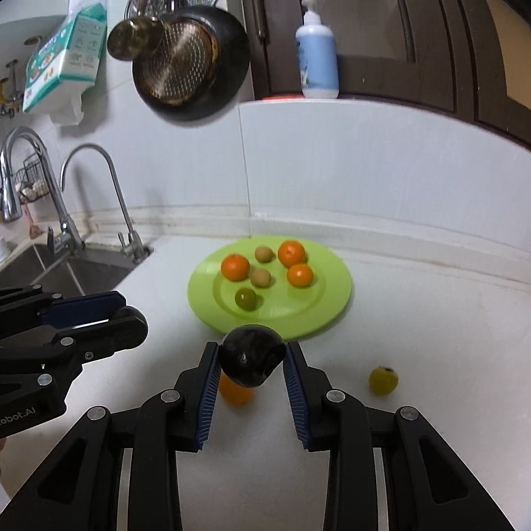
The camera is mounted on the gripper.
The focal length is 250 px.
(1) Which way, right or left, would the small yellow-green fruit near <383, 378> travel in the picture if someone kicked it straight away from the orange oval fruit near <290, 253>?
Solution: Right
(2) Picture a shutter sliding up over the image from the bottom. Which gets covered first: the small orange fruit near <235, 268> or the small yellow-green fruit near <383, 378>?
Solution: The small yellow-green fruit
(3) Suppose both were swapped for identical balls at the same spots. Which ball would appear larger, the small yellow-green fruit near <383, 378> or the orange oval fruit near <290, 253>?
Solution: The small yellow-green fruit
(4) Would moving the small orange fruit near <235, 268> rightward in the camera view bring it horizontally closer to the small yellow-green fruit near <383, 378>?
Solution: Yes
